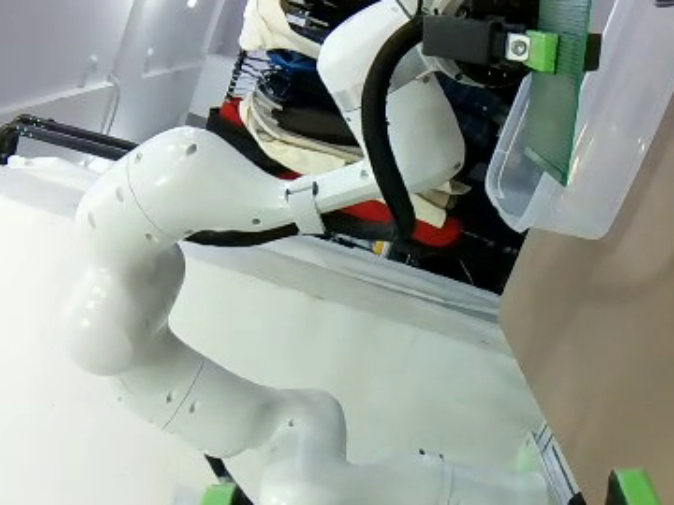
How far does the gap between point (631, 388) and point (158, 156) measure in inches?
18.90

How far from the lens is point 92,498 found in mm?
2192

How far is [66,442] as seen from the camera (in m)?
2.123

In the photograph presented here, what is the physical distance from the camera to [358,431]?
204.3cm

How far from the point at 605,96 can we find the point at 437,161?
181 mm

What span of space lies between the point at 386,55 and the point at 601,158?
0.266m

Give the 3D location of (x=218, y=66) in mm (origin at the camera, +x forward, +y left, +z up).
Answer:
(6494, 1200, 1846)

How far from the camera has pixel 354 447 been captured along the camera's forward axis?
6.760 ft

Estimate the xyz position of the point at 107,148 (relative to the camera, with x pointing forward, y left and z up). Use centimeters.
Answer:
(218.3, 77.6, 35.4)

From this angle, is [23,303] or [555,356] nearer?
[555,356]

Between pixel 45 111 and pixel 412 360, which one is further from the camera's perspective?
pixel 45 111

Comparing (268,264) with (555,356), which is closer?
(555,356)

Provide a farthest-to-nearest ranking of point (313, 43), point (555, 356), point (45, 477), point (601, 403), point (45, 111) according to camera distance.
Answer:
point (45, 111)
point (45, 477)
point (313, 43)
point (555, 356)
point (601, 403)

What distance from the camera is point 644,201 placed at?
62.5 centimetres

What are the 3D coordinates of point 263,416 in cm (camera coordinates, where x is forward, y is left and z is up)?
(84.9, 9.7, -20.9)

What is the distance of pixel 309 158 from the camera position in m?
1.941

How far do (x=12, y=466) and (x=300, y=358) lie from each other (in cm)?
118.5

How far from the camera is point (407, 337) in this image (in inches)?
76.64

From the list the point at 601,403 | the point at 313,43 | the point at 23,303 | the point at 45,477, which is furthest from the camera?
the point at 45,477

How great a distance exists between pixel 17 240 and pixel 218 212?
1543 millimetres

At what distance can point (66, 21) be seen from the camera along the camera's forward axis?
313.1cm

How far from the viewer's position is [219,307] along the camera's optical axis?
1942 millimetres

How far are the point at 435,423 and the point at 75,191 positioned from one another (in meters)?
1.368
